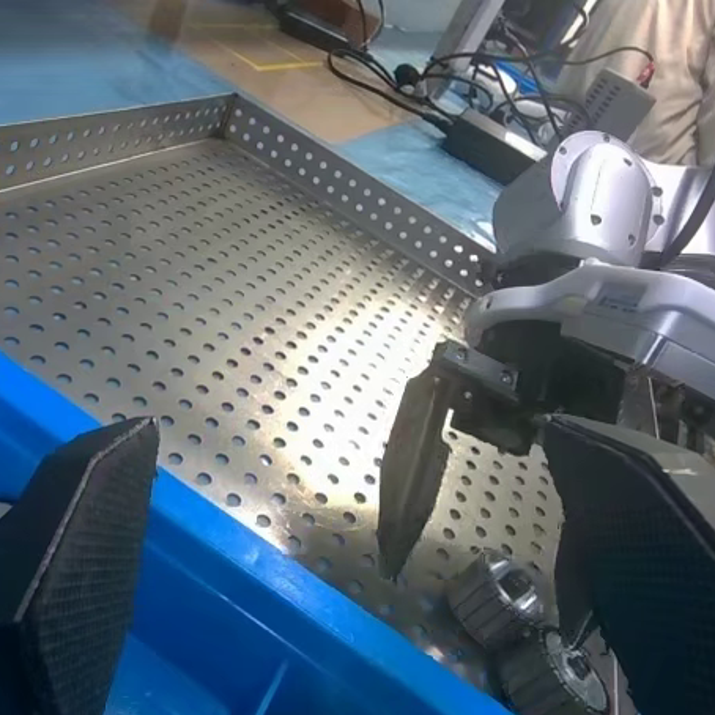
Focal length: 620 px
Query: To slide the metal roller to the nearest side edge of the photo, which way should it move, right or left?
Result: Right
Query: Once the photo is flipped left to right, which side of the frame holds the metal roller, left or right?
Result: Left
